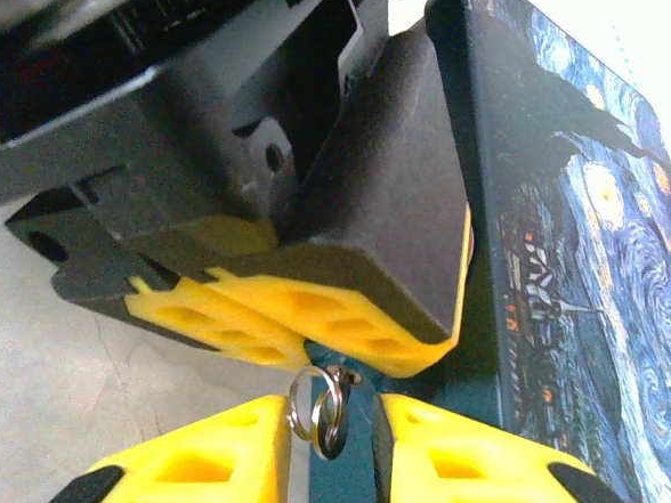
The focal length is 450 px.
I wonder if the spot at pixel 256,5 is further away from the camera than the spot at pixel 250,346. Answer yes or no. No.
Which of the spot at pixel 275,388 and the spot at pixel 24,307 is at the front, depth-wise? The spot at pixel 24,307.
From this vantage point, how far off is the spot at pixel 352,3, in cm? 6.1 centimeters.
